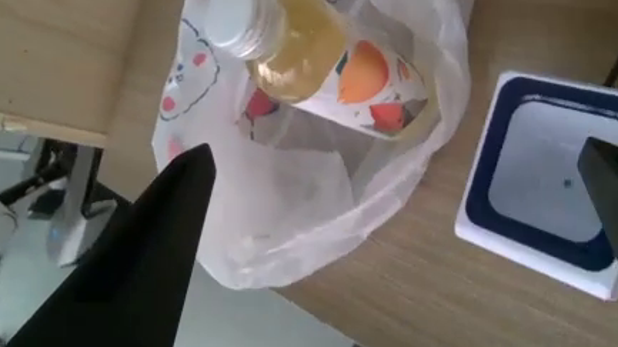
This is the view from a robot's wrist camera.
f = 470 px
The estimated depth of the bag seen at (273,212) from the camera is 406 mm.
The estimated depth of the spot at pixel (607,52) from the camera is 275 mm.
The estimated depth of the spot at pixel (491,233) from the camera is 254 mm.
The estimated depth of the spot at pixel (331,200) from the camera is 382 mm.
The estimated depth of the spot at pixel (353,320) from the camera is 369 mm.
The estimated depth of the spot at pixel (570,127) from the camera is 227 mm.
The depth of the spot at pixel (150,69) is 625 mm.
